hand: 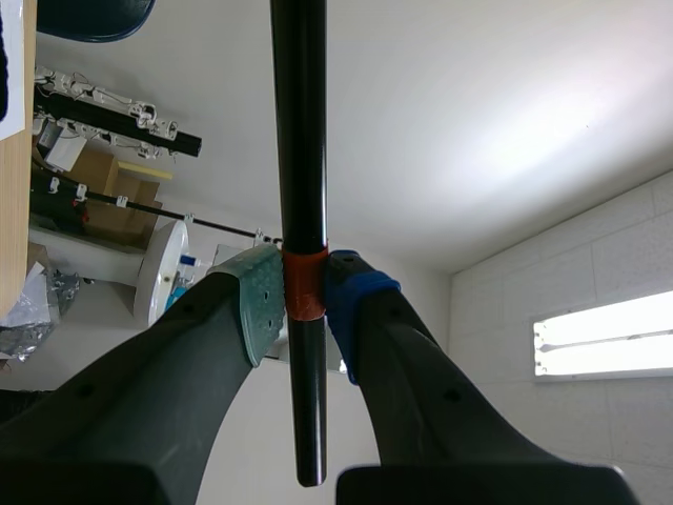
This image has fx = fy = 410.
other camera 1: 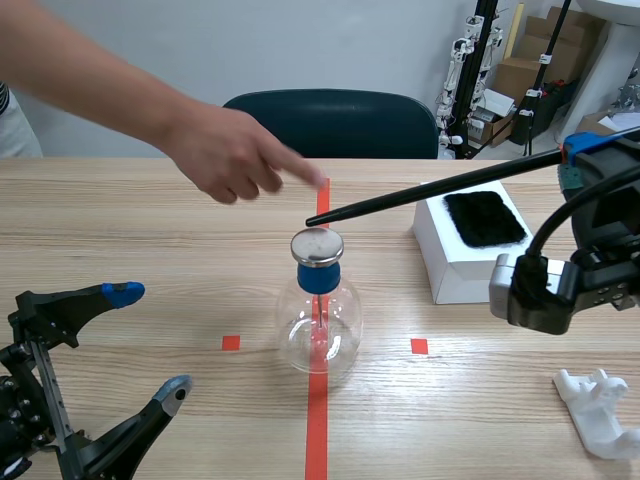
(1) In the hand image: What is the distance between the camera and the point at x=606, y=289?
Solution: ~1.82 m.
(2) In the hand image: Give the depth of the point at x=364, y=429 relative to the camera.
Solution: ~2.75 m.
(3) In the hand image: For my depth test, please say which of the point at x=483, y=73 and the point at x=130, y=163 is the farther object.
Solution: The point at x=130, y=163.
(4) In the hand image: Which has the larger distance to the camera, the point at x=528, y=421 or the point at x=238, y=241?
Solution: The point at x=238, y=241.
